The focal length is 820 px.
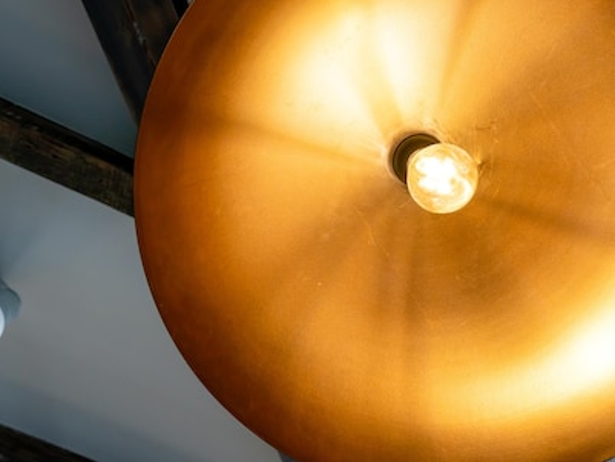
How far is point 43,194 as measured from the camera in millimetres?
3167

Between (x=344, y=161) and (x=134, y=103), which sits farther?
(x=134, y=103)

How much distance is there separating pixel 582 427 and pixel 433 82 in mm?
418

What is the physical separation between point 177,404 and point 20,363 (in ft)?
2.33

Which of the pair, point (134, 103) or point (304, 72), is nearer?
point (304, 72)

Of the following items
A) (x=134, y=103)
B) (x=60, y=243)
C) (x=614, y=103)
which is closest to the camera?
(x=614, y=103)

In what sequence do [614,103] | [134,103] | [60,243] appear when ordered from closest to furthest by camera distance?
[614,103] → [134,103] → [60,243]

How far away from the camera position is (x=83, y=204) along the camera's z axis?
318cm

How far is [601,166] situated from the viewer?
848 mm

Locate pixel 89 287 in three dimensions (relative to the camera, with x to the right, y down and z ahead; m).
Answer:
(-0.90, 0.23, 3.39)

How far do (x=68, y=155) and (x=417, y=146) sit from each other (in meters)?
2.16

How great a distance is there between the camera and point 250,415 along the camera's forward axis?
946 millimetres

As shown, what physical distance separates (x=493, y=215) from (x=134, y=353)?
2864mm

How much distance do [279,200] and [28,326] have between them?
290 cm

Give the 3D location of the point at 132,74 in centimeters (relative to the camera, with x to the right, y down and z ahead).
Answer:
(-51, -46, 239)

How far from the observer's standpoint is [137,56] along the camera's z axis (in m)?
2.37

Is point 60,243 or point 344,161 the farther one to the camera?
point 60,243

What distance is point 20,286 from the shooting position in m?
3.42

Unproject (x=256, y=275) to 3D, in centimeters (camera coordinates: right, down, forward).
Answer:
(-6, 5, 93)

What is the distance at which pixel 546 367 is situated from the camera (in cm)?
91

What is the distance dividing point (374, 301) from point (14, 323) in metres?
2.92

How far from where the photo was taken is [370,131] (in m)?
0.90

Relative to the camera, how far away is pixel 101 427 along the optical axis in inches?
147
